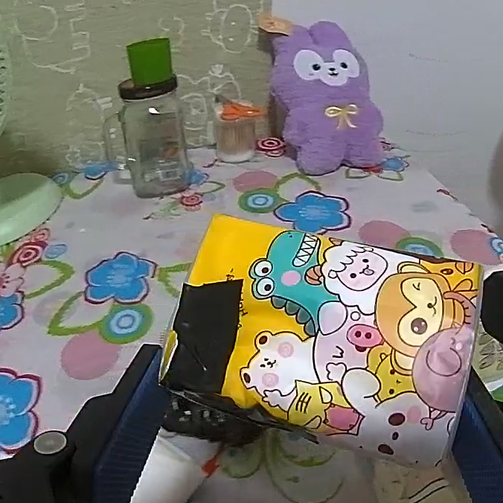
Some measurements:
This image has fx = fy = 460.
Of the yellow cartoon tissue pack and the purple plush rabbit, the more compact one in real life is the yellow cartoon tissue pack.
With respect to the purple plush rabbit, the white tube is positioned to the left in the frame.
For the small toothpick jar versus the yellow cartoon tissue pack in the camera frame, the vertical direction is up.
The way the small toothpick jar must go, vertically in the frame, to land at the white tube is down.
